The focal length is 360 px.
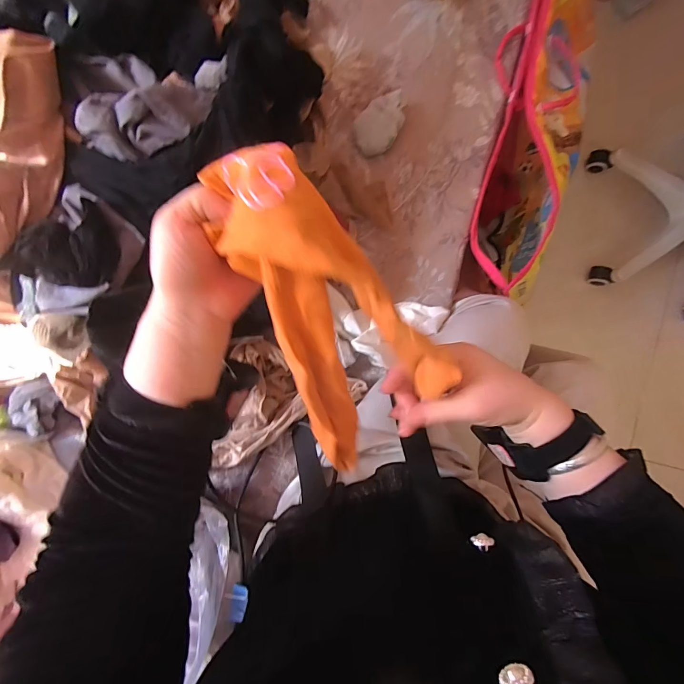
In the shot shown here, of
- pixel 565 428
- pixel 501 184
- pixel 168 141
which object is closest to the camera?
pixel 565 428

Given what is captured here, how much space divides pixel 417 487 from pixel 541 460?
118mm

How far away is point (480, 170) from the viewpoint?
549 mm

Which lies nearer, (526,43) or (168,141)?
(168,141)

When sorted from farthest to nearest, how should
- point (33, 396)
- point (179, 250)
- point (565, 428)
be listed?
point (33, 396)
point (565, 428)
point (179, 250)

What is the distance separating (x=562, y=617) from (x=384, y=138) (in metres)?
0.515

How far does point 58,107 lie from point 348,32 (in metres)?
0.388

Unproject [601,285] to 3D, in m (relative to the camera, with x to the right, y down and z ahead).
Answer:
(0.695, -0.151, 0.967)

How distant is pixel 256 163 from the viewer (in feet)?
0.724

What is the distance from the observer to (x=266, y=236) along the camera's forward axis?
0.692ft

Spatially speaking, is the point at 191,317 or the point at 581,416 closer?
the point at 191,317

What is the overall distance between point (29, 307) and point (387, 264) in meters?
0.423

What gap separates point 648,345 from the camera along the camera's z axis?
102.5cm

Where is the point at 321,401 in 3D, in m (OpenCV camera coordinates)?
(-0.016, 0.048, 0.290)

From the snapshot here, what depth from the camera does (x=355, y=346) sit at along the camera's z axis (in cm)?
46.9

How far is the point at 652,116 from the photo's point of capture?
1.213 m

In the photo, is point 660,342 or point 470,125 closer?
point 470,125

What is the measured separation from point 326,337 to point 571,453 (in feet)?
0.736

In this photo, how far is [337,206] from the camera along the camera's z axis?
0.495m

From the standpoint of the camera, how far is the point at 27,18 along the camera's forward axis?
326mm

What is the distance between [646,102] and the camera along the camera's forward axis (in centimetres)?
120.6

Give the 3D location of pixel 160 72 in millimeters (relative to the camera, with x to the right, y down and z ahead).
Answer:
(-184, -273, 366)

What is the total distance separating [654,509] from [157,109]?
0.545 m
